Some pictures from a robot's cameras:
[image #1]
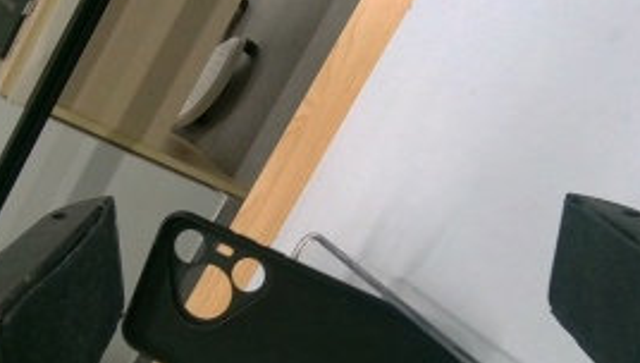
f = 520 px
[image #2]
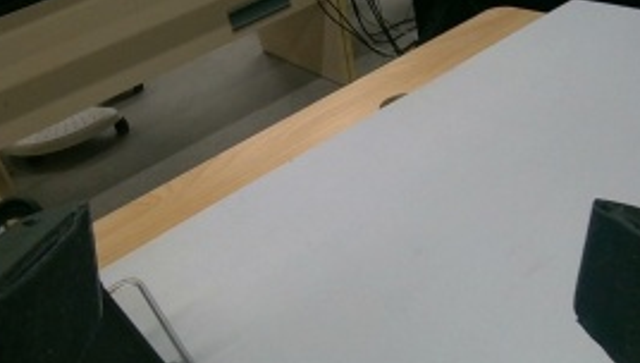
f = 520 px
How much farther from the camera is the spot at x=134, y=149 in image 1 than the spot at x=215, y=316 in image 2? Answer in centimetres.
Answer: 101.5 cm
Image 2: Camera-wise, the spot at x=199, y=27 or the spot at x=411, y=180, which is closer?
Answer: The spot at x=411, y=180
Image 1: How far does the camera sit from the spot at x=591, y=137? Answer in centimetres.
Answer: 26.2 cm
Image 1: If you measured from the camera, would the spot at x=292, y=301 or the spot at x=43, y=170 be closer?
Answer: The spot at x=292, y=301
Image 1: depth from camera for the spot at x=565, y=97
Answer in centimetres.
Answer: 27.9 cm
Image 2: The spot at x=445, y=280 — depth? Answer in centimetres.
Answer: 32.9 cm
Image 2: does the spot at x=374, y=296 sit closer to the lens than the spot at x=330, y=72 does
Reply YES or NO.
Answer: YES
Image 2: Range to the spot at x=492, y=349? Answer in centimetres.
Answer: 28.8 cm
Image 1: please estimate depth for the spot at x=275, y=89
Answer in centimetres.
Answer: 172.0 cm
